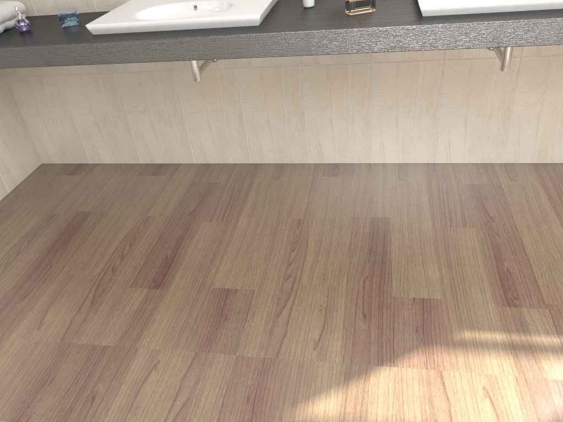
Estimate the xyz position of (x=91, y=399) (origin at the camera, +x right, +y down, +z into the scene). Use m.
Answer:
(-0.56, 0.55, 1.43)

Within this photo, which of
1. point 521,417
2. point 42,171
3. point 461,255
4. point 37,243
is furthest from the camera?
point 42,171

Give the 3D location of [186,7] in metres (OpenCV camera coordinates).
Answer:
(-0.39, -0.83, 2.00)

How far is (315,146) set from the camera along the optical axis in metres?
2.40

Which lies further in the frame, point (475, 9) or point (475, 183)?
point (475, 183)

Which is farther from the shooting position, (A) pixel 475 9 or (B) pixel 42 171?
(B) pixel 42 171

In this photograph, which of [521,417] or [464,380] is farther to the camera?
[464,380]

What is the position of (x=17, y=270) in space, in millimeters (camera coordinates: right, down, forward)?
(-1063, 241, 1966)

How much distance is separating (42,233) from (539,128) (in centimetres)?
226

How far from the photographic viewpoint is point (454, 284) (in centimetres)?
167

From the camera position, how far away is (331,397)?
1.36 m

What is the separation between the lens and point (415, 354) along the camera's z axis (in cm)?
146

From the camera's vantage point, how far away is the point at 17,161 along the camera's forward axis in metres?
2.55

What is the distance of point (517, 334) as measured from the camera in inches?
58.3

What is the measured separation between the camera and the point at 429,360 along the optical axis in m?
1.43

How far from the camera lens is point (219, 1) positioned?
76.9 inches

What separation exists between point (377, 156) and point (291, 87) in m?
0.54

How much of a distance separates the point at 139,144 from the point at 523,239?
1863mm

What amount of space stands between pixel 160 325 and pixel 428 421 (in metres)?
0.89

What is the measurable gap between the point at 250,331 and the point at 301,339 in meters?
0.17

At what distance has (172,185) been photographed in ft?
7.90

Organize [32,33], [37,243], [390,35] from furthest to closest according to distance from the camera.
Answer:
[37,243], [32,33], [390,35]

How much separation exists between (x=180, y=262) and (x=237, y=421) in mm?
746
